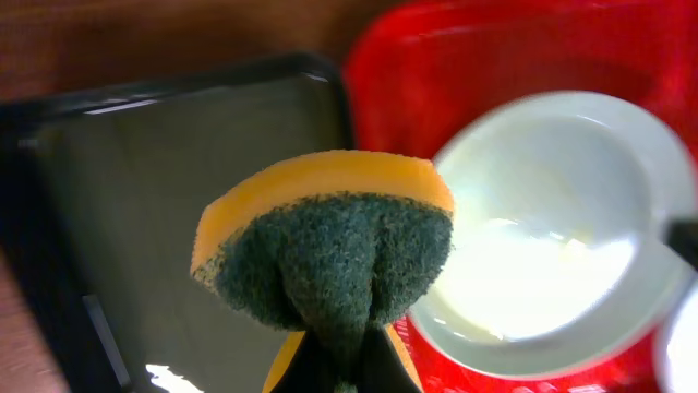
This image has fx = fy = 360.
- need width of the sponge located at x=323, y=241
Answer in meters. A rough figure will do.
- 0.04 m
- Depth estimate for the red tray located at x=449, y=58, please. Answer in meters. A rough figure will do.
- 0.20 m
